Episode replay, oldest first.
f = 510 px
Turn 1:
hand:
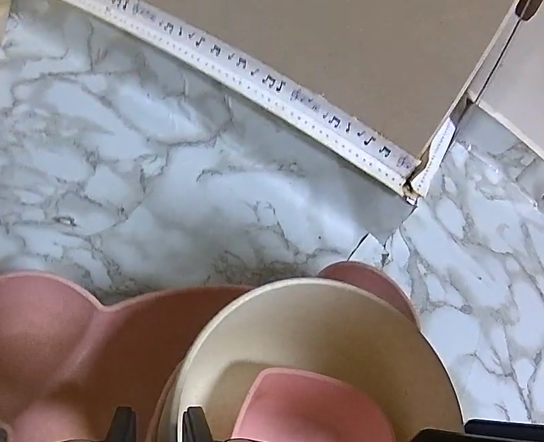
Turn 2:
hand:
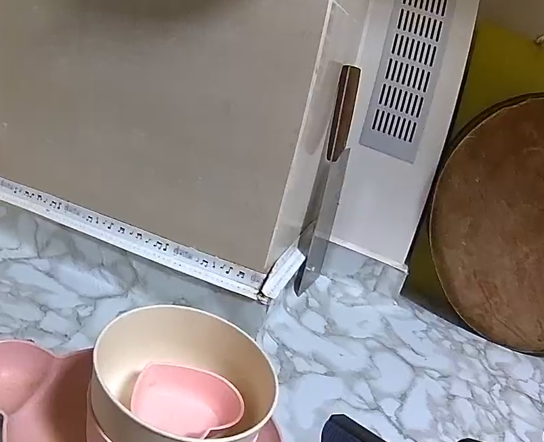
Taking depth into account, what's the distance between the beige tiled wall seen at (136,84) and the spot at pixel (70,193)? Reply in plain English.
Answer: Going straight from the beige tiled wall seen at (136,84) to the spot at pixel (70,193) covers 165 millimetres.
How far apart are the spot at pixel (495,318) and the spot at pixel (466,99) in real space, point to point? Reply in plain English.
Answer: The actual distance between the spot at pixel (495,318) and the spot at pixel (466,99) is close to 326 millimetres.
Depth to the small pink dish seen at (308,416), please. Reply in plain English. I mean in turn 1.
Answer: The distance between the lens and the small pink dish seen at (308,416) is 179 millimetres.
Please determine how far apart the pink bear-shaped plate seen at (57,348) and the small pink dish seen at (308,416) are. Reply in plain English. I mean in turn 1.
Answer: distance from the pink bear-shaped plate seen at (57,348) to the small pink dish seen at (308,416) is roughly 111 millimetres
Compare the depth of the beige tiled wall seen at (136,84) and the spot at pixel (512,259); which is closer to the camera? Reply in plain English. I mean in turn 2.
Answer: Looking at the beige tiled wall seen at (136,84) and the spot at pixel (512,259), the camera sits closer to the beige tiled wall seen at (136,84).
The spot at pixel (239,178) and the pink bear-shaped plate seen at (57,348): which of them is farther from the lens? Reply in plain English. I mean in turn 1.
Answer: Of the pair the spot at pixel (239,178) and the pink bear-shaped plate seen at (57,348), the one farther out is the spot at pixel (239,178).
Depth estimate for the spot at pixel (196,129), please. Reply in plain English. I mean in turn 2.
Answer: Judging by eye, the spot at pixel (196,129) is 505 millimetres from the camera.
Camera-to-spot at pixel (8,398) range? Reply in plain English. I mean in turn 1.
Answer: From where the picture was taken, the spot at pixel (8,398) is about 177 millimetres away.
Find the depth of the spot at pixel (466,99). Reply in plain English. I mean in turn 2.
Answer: The distance from the camera to the spot at pixel (466,99) is 730 millimetres.
